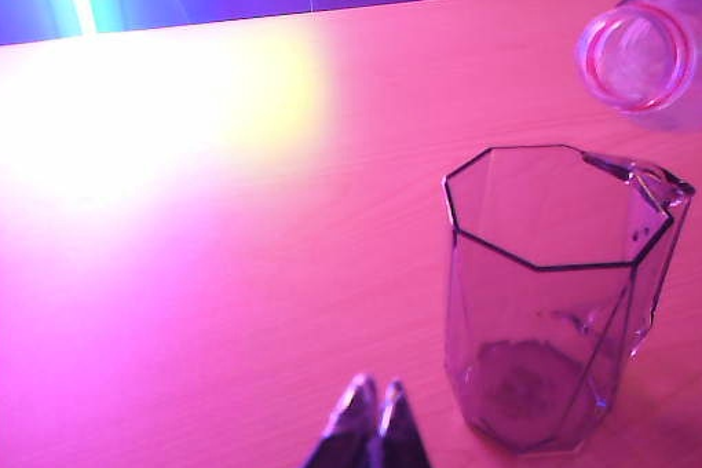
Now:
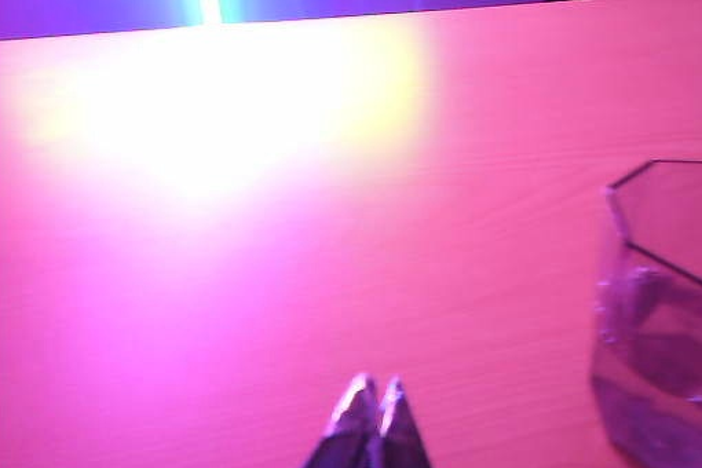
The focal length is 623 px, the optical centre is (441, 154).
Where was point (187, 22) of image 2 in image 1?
[63, 34]
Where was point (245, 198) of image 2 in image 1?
[103, 218]
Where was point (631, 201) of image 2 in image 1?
[463, 189]
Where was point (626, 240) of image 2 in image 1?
[456, 226]
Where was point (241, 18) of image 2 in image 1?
[120, 27]
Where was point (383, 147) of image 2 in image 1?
[255, 154]
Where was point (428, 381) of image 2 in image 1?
[293, 386]
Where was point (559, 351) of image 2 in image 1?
[425, 341]
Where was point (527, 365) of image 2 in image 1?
[394, 358]
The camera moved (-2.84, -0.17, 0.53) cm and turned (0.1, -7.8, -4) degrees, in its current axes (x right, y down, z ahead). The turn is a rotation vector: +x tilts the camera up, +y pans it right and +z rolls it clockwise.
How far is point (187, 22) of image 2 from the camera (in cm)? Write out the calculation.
In image 1: (63, 34)
Lens distortion: small
Corrected for the turn = (63, 34) rotated by (-0.1, 7.8, 4) degrees = (179, 22)
Parallax in x = 179 − 187 = -8 px, too small to triangulate
Depth by eye ≈ 179.2 cm
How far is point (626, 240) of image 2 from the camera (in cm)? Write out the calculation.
In image 1: (456, 226)
Lens distortion: small
Corrected for the turn = (456, 226) rotated by (-0.1, 7.8, 4) degrees = (536, 232)
Parallax in x = 536 − 626 = -90 px
Pixels from centre = 536 − 441 = 95 px
Depth = (focal length × move right − pixels from centre × move ahead) ÷ parallax = (623 × (-2.84) − 95 × 0.53) ÷ (-90) = (-1769.32 − 50.35) ÷ (-90) = -1819.67 ÷ (-90) = 20.2 cm
